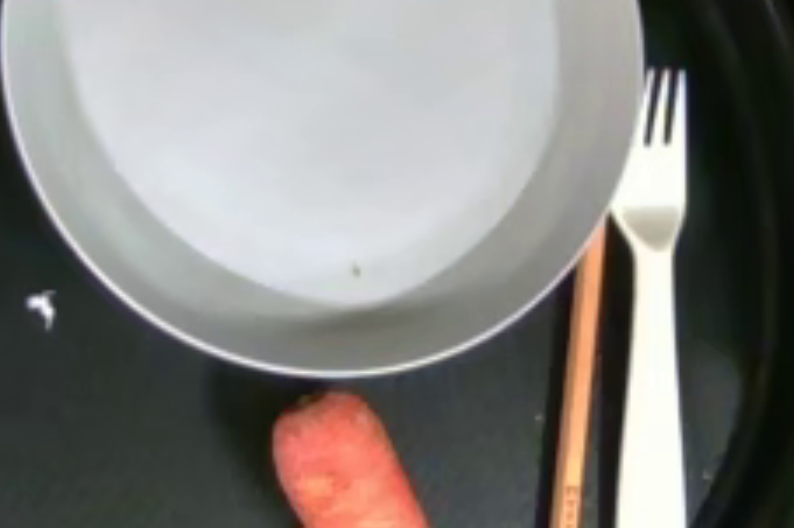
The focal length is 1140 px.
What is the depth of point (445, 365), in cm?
34.7
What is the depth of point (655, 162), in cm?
36.1
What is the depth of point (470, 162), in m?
0.352
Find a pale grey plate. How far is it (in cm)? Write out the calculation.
Position in the image: (320, 29)
Endpoints: (1, 52), (641, 52)
Apparent size = 641 − 1 = 640 px
Physical size ≈ 18.8 cm
Depth = focal length × physical size ÷ apparent size = 1140 × 18.8 ÷ 640 = 33.5 cm
